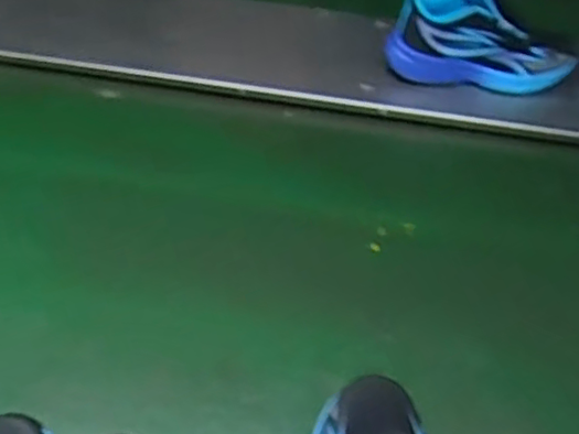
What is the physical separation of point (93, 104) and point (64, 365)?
37.0 cm

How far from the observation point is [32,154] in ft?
2.702

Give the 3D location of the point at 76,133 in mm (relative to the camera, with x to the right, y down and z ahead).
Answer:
(-250, -98, 847)

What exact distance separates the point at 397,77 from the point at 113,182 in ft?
1.295

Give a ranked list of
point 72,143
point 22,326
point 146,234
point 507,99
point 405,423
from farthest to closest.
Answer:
point 507,99 → point 72,143 → point 146,234 → point 22,326 → point 405,423

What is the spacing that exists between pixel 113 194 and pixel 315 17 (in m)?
0.421

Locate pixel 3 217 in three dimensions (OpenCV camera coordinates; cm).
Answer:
(-30.2, 0.0, 76.9)

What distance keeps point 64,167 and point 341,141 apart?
1.058ft

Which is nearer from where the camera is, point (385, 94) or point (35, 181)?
point (35, 181)

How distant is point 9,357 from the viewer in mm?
646

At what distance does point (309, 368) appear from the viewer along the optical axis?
2.025 feet

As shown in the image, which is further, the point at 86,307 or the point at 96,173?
the point at 96,173

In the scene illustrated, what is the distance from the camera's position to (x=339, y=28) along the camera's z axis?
1031 mm

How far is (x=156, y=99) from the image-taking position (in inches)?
34.80

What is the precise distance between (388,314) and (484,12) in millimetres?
421

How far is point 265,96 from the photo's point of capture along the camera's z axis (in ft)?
2.951

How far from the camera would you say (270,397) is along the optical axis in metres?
0.596

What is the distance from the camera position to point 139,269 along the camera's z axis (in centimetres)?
72.9

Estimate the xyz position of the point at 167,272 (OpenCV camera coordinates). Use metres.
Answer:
(-0.123, 0.056, 0.722)

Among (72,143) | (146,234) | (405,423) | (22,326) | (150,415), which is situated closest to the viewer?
(405,423)

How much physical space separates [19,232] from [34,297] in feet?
0.291

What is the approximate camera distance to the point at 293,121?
85.9 cm

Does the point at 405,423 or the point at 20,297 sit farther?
the point at 20,297
